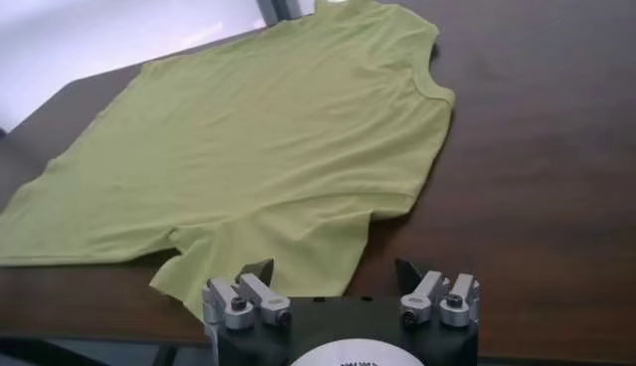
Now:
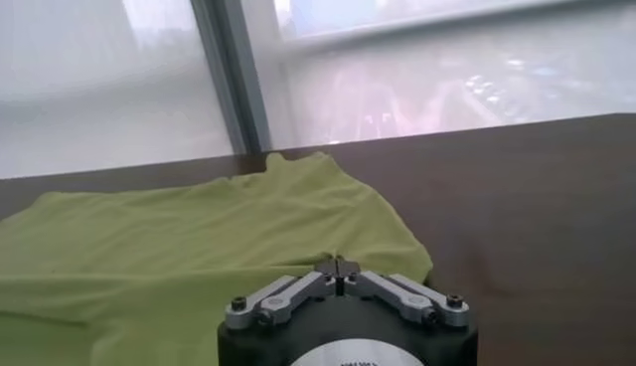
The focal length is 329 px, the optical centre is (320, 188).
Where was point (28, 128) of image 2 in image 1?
[69, 26]
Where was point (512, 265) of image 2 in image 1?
[504, 57]
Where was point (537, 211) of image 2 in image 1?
[533, 18]
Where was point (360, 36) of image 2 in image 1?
out of view
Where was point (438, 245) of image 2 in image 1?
[450, 54]
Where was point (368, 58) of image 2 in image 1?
out of view
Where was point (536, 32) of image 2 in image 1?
out of view
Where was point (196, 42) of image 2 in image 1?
out of view
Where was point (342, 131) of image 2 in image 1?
out of view
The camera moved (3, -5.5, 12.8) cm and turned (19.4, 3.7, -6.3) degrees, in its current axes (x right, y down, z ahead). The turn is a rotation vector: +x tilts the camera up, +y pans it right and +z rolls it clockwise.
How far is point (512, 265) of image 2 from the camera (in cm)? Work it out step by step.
Same point in image 1: (504, 57)
Lens distortion: small
With the camera's turn undone = (504, 57) rotated by (-19.4, -3.7, 6.3) degrees = (473, 194)
Shift in y = 194 - 265 = -71 px
Pixels from centre = 194 - 188 = 6 px
Depth = (focal length · move down - pixels from centre · move ahead) / shift = (329 · (-5.5) - 6 · 12.8) / (-71) = (-1809.5 - 76.8) / (-71) = -1886.3 / (-71) = 26.6 cm
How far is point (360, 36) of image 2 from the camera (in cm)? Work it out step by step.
Same point in image 1: out of view, so can't triangulate
Estimated depth ≈ 64.9 cm
